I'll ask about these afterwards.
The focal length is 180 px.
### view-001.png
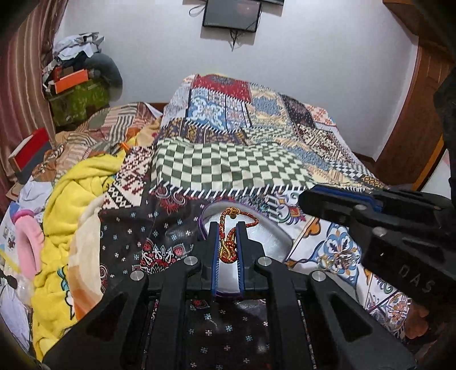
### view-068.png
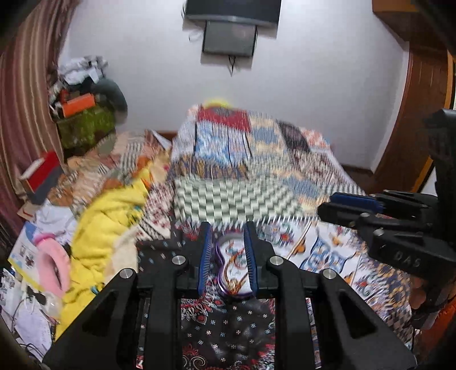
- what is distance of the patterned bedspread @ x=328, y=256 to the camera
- 27.4 cm
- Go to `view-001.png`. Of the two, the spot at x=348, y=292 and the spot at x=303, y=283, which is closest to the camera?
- the spot at x=303, y=283
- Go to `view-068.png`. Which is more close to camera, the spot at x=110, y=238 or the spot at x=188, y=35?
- the spot at x=110, y=238
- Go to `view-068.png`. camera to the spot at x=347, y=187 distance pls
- 56.5 cm
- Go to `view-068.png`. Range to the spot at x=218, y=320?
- 17.6 cm
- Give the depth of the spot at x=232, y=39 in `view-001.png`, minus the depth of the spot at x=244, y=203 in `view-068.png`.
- 66.3 cm
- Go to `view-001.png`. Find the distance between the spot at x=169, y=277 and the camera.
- 6.7 cm
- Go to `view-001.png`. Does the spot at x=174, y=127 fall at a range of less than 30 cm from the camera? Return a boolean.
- false
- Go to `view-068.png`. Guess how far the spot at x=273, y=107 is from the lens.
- 142.8 cm
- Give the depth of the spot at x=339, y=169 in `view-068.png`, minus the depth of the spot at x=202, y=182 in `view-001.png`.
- 43.7 cm
